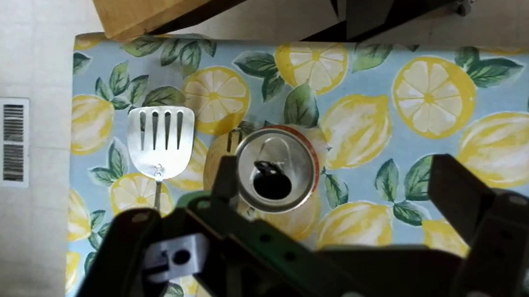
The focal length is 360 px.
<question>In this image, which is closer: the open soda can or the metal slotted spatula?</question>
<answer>The open soda can is closer.</answer>
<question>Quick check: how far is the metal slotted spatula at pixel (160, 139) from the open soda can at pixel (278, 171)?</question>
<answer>That's roughly 20.4 cm.</answer>
